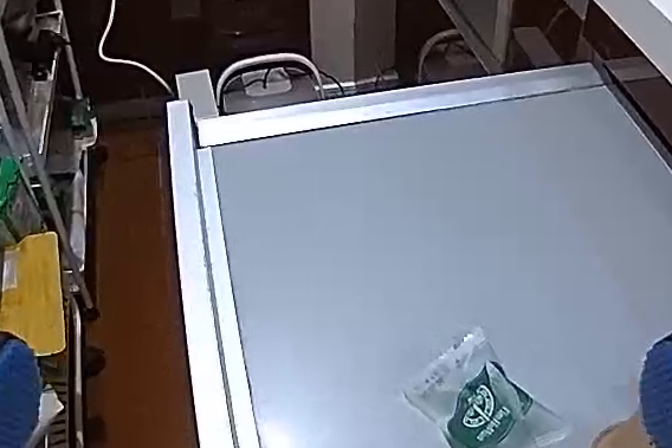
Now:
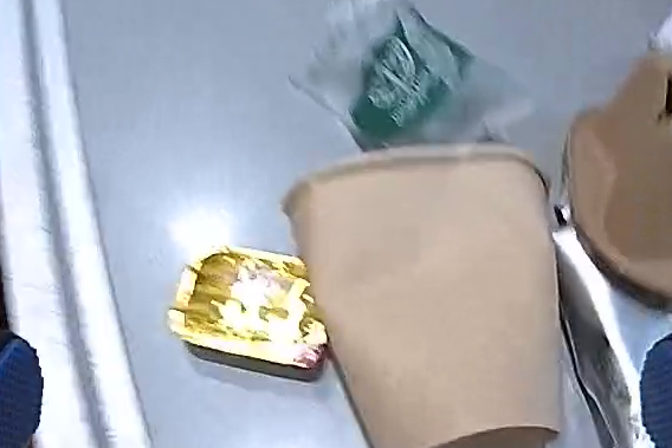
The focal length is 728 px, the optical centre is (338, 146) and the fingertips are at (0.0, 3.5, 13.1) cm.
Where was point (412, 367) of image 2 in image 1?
out of view
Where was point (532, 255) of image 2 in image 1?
out of view
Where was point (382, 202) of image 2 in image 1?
out of view
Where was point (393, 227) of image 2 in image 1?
out of view
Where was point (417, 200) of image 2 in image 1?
out of view
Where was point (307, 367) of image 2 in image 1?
out of view
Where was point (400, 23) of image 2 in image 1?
[486, 372]
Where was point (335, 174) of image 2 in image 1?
out of view
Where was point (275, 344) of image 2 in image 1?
out of view
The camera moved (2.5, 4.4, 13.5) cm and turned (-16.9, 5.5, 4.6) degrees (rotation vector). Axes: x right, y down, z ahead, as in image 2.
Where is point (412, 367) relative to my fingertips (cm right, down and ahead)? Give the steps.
In image 1: out of view, so can't triangulate
Estimated depth ≈ 18.3 cm
Right of the camera ≈ 1.9 cm
Down from the camera ≈ 5.8 cm
From the fingertips = (right, down, depth) - fingertips = (1.9, 5.8, 18.3) - (0.0, 3.5, 13.1) = (1.9, 2.3, 5.2) cm
Would closing now pinch that exact spot? no
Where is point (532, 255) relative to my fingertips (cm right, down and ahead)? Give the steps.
In image 1: out of view, so can't triangulate
Estimated depth ≈ 20.2 cm
Right of the camera ≈ 5.6 cm
Down from the camera ≈ 3.1 cm
From the fingertips = (right, down, depth) - fingertips = (5.6, 3.1, 20.2) - (0.0, 3.5, 13.1) = (5.6, -0.4, 7.1) cm
Would closing now pinch that exact spot? no
